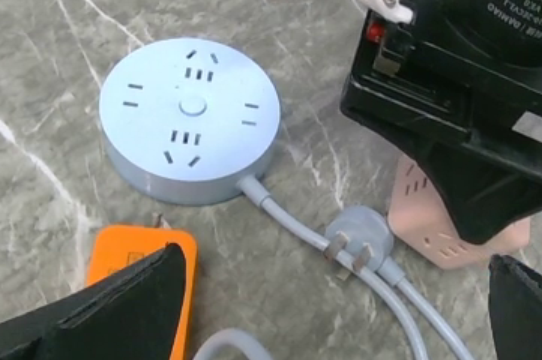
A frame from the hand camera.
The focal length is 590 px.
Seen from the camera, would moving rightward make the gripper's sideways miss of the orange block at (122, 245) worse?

yes

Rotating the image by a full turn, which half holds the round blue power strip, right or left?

left

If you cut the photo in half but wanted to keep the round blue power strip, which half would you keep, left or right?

left

